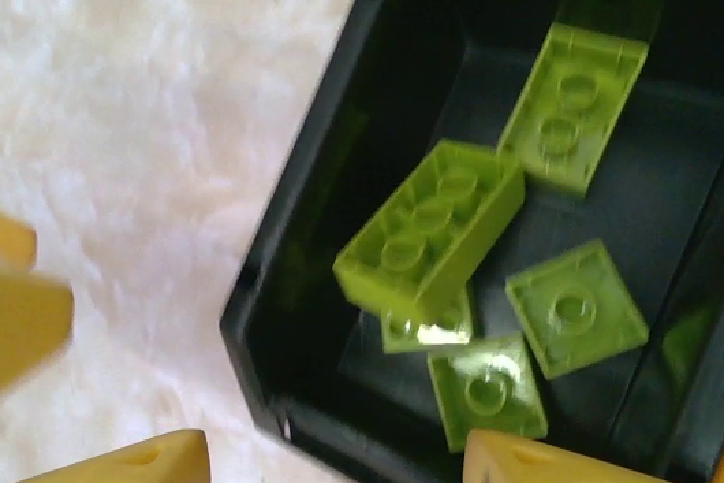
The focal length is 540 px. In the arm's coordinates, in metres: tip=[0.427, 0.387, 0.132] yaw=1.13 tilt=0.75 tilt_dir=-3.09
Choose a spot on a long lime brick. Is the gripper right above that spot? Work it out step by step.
Long lime brick: pixel (429, 227)
Going straight down, the gripper lands at: (450, 410)
Gap right in the image ≈ -0.001 m
Gap up in the image ≈ 0.058 m
Image right, in the arm's axes = (cos(yaw), sin(yaw)) = (cos(1.13), sin(1.13)) = (0.427, 0.904)
Image up, in the arm's axes = (-sin(yaw), cos(yaw)) = (-0.904, 0.427)
Move = gap right · image right + gap up · image up = -0.001 · (0.427, 0.904) + 0.058 · (-0.904, 0.427) = (-0.053, 0.024) m
Goal = tip + move = (0.427, 0.387) + (-0.053, 0.024) = (0.374, 0.411) m
Length of the move = √((-0.053)² + 0.024²) = 0.058 m
Lined up (within 0.02 m)? 0.058 ≥ 0.02, so no
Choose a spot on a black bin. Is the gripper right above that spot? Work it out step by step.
Black bin: pixel (308, 316)
Going straight down, the gripper lands at: (450, 410)
Gap right in the image ≈ -0.042 m
Gap up in the image ≈ 0.031 m
Image right, in the arm's axes = (cos(yaw), sin(yaw)) = (cos(1.13), sin(1.13)) = (0.427, 0.904)
Image up, in the arm's axes = (-sin(yaw), cos(yaw)) = (-0.904, 0.427)
Move = gap right · image right + gap up · image up = -0.042 · (0.427, 0.904) + 0.031 · (-0.904, 0.427) = (-0.046, -0.025) m
Goal = tip + move = (0.427, 0.387) + (-0.046, -0.025) = (0.381, 0.362) m
Length of the move = √((-0.046)² + (-0.025)²) = 0.052 m
Lined up (within 0.02 m)? 0.052 ≥ 0.02, so no
